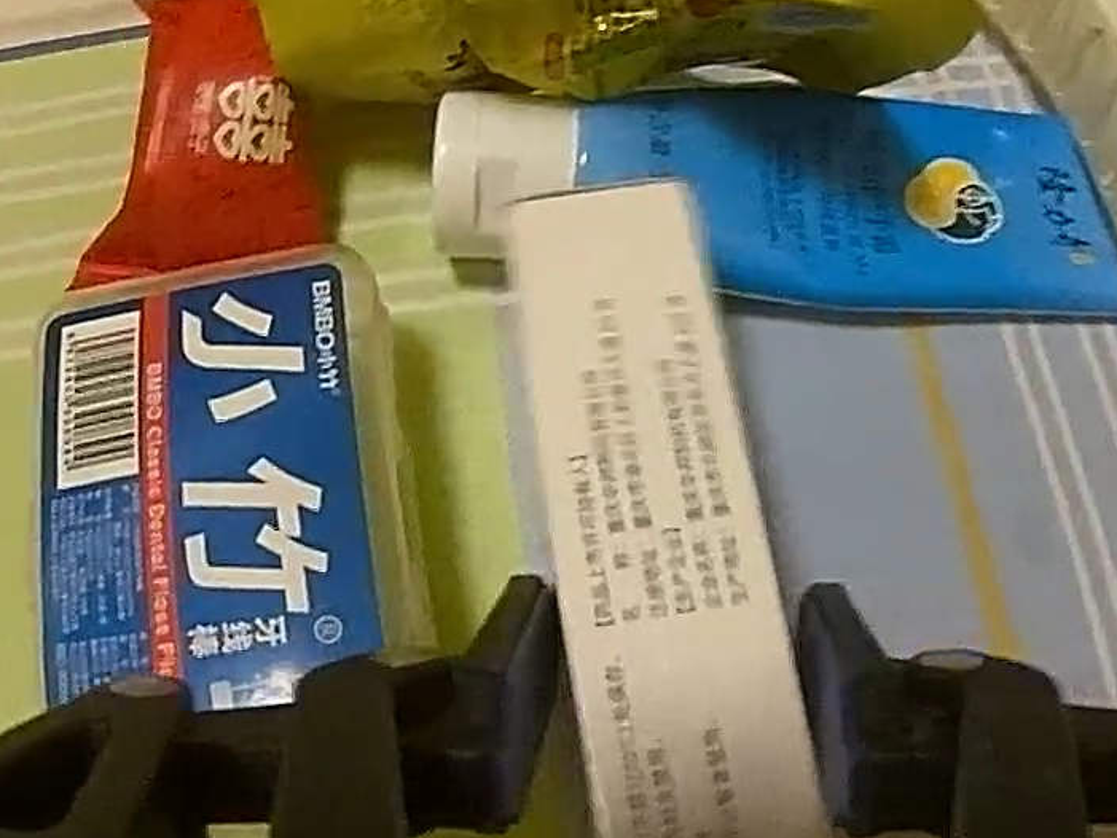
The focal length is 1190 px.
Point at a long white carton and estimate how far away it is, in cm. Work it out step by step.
Pixel: (658, 489)
Opposite edges: (555, 588), (770, 537)
Size in pixels = sqrt((770 - 555)^2 + (588 - 537)^2) = 221 px
Real size: about 2.7 cm
Depth = focal length * real size / size in pixels = 1190 * 2.7 / 221 = 14.5 cm
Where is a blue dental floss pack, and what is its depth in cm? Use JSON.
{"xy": [212, 497], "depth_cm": 15.3}
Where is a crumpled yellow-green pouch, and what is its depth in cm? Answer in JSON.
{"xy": [555, 3], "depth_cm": 17.3}
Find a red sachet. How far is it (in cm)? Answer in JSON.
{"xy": [220, 147], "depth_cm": 18.9}
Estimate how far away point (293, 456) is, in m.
0.156
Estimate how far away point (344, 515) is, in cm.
15.3
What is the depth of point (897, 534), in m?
0.189
